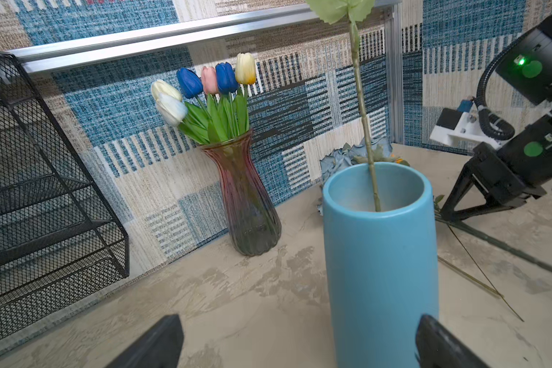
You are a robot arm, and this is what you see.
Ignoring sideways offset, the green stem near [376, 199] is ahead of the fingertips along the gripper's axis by 10.6 cm.
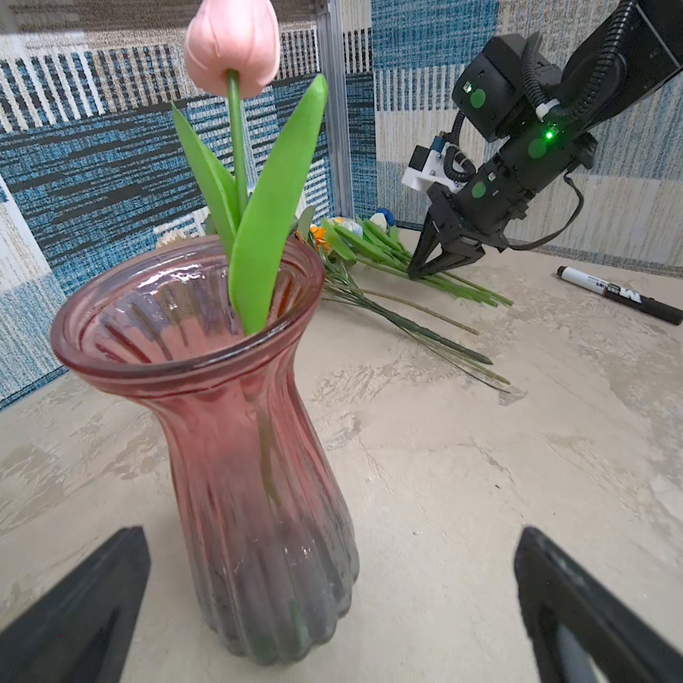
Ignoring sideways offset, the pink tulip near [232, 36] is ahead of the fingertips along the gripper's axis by 11.0 cm.
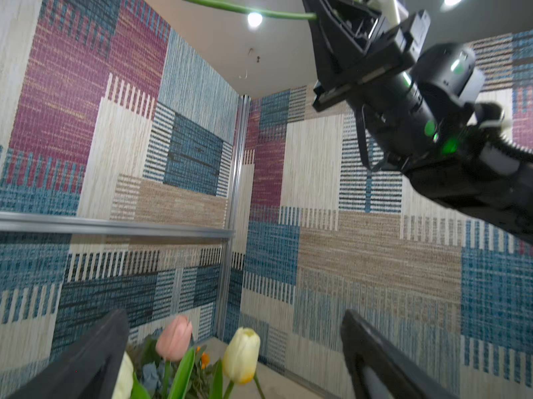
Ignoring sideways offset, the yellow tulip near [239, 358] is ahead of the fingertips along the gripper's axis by 6.0 cm.
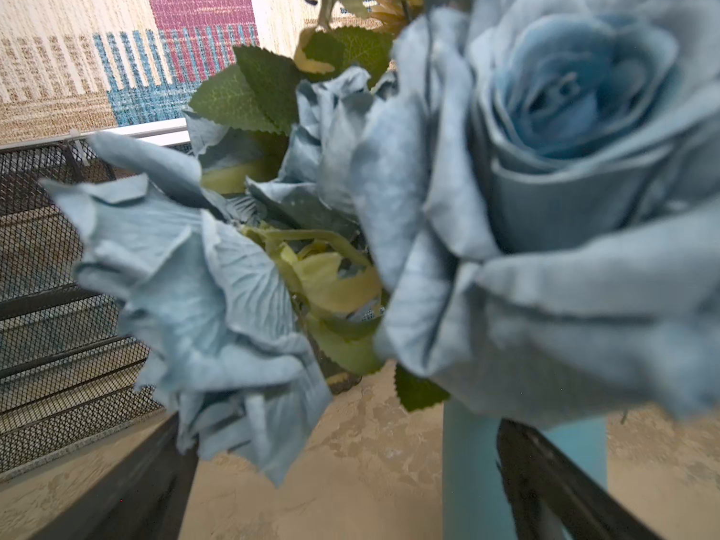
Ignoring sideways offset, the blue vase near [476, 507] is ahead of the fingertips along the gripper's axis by 2.6 cm.
